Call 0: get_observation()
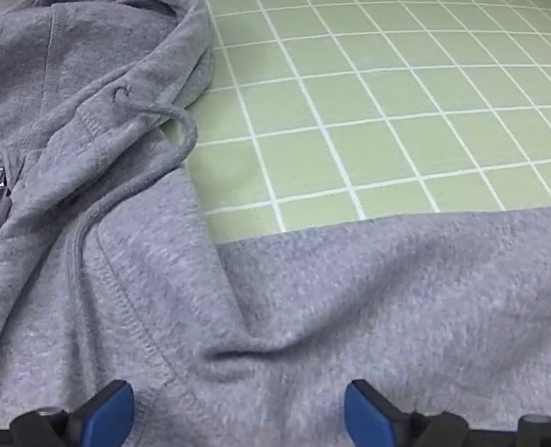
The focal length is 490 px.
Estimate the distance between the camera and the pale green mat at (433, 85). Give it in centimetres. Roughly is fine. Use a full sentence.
Measured from the camera, the pale green mat at (433, 85) is 30 cm away.

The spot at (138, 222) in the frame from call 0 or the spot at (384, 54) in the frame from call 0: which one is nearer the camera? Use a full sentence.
Checking the spot at (138, 222) in the frame from call 0 against the spot at (384, 54) in the frame from call 0, the one with less depth is the spot at (138, 222) in the frame from call 0.

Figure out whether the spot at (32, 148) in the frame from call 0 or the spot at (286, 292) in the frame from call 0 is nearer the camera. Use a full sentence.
Checking the spot at (286, 292) in the frame from call 0 against the spot at (32, 148) in the frame from call 0, the one with less depth is the spot at (286, 292) in the frame from call 0.

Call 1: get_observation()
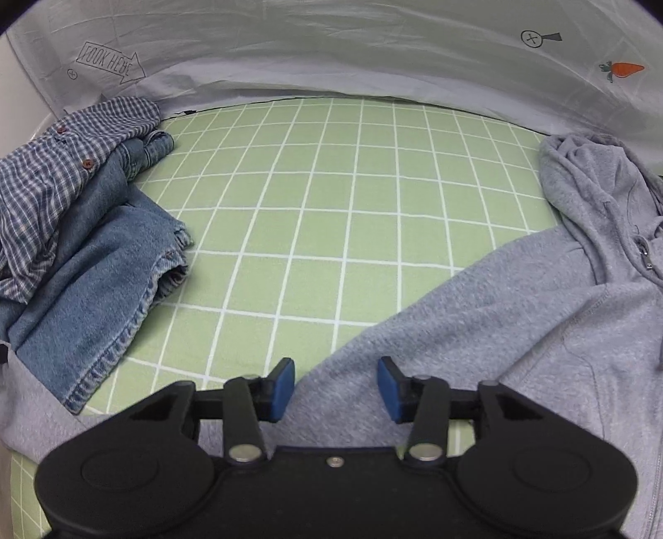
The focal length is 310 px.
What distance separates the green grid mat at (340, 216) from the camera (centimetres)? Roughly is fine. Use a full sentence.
The camera sees the green grid mat at (340, 216) at a depth of 23 cm.

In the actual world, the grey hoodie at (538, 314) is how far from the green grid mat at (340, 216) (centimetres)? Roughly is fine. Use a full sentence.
A straight line from the grey hoodie at (538, 314) to the green grid mat at (340, 216) would be 16 cm long.

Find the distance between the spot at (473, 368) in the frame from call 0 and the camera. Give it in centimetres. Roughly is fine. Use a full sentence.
From where the picture was taken, the spot at (473, 368) in the frame from call 0 is about 17 cm away.

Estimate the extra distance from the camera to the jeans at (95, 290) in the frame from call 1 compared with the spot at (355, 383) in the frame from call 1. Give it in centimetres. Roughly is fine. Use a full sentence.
Seen from the camera, the jeans at (95, 290) in the frame from call 1 lies further off than the spot at (355, 383) in the frame from call 1 by about 5 cm.

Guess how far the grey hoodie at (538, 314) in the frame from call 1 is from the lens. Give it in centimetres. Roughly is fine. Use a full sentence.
The distance between the lens and the grey hoodie at (538, 314) in the frame from call 1 is 15 cm.

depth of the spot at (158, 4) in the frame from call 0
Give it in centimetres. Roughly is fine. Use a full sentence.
The image puts the spot at (158, 4) in the frame from call 0 at a depth of 32 cm.

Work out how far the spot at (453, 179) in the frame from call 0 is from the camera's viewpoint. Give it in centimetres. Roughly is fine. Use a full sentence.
The spot at (453, 179) in the frame from call 0 is at a depth of 25 cm.

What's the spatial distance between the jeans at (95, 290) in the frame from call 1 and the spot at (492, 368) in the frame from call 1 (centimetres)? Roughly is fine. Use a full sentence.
The distance from the jeans at (95, 290) in the frame from call 1 to the spot at (492, 368) in the frame from call 1 is 28 cm.

